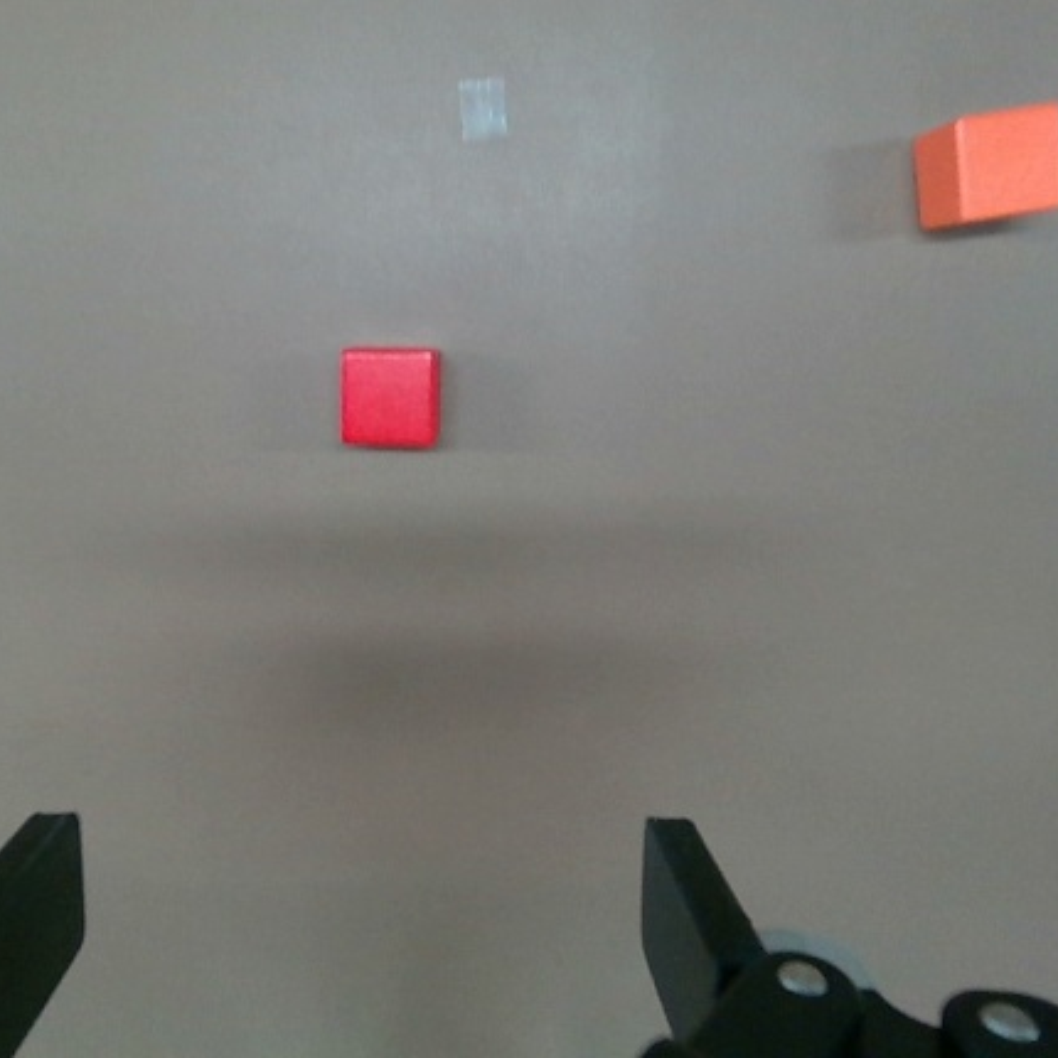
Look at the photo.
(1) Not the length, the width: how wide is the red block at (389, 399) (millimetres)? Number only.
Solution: 52
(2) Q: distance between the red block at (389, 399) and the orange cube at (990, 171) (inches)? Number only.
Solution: 12.5
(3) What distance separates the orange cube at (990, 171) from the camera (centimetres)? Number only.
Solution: 46.3
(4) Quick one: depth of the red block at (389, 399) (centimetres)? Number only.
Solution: 49.6
